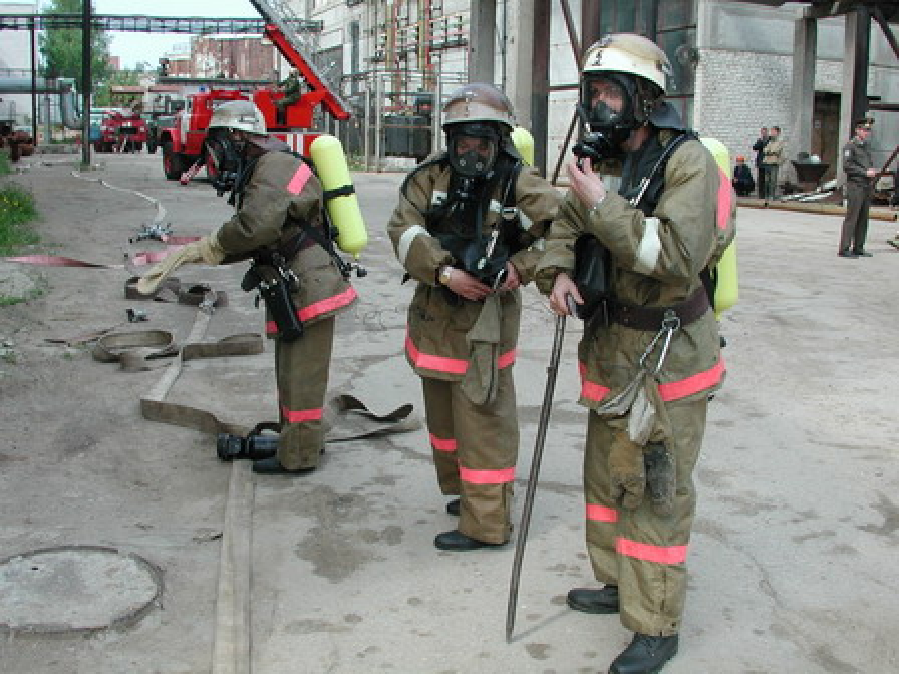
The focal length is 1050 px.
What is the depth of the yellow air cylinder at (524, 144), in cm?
426.6
